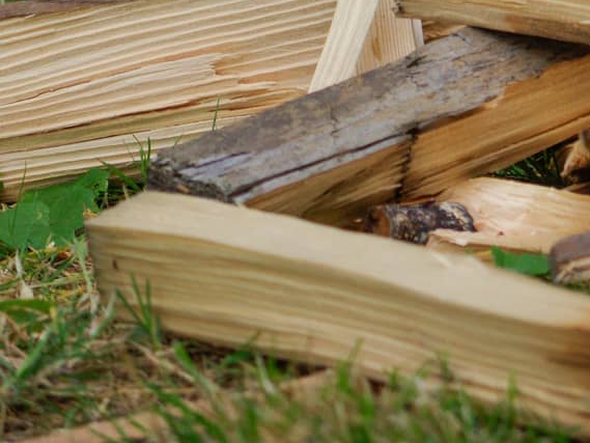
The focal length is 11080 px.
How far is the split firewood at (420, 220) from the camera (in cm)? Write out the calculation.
Opposite edges: (367, 227), (473, 219)
True size ≈ 4.1 cm
Apparent size = √((473 − 367)² + (227 − 219)²) = 106 px
Depth = focal length × true size ÷ apparent size = 11080 × 4.1 ÷ 106 = 428.6 cm
